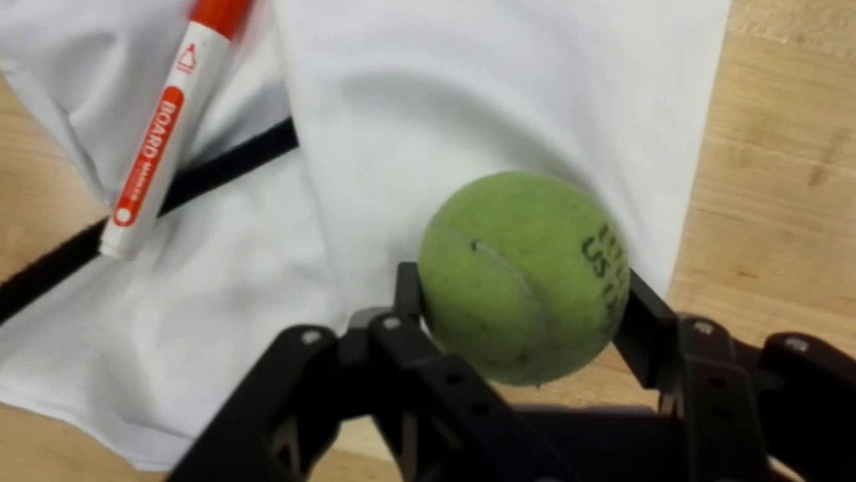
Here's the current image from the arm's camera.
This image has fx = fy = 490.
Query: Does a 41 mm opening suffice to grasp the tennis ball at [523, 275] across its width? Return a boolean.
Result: false
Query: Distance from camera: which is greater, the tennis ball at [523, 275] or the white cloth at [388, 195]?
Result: the white cloth
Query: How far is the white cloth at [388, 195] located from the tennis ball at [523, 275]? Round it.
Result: 9 cm
